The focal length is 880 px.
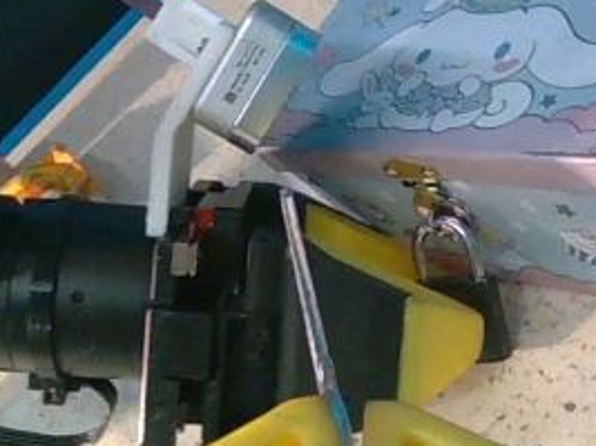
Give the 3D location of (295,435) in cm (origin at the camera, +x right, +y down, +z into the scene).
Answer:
(0.0, 2.0, 8.6)

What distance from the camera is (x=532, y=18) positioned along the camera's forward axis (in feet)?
0.925

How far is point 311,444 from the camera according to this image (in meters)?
0.084

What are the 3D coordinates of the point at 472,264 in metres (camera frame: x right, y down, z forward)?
(0.058, 0.013, 0.293)

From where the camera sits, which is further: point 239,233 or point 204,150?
point 204,150

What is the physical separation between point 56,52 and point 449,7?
0.565 metres

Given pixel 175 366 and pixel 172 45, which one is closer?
pixel 175 366

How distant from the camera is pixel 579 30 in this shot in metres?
0.264

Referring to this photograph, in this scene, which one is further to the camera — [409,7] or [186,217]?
[409,7]

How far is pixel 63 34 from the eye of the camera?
802 mm

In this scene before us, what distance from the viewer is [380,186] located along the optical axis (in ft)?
1.005

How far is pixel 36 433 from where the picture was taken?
1.393 ft

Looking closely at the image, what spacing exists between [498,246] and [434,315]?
0.059 m

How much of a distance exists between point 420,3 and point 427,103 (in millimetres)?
62

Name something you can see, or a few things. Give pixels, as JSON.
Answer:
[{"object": "thin grey metal key", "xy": [315, 331]}]

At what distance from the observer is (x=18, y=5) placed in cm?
77.2

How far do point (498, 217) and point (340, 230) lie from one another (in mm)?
54

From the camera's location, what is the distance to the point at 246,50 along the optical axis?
0.260 meters
